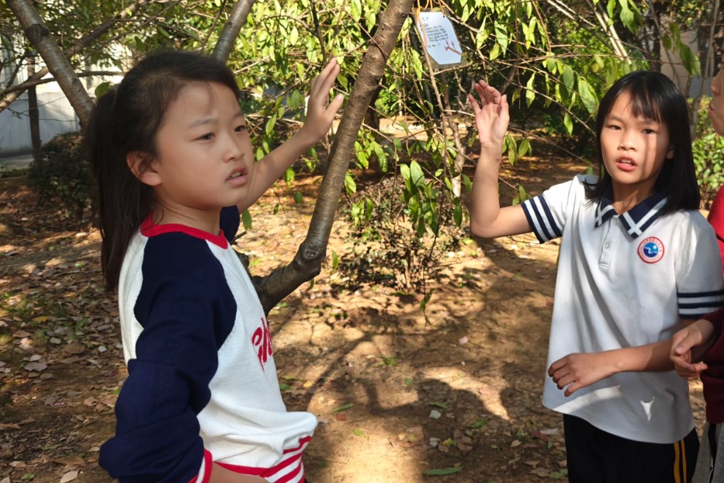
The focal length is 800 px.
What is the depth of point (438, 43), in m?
2.227
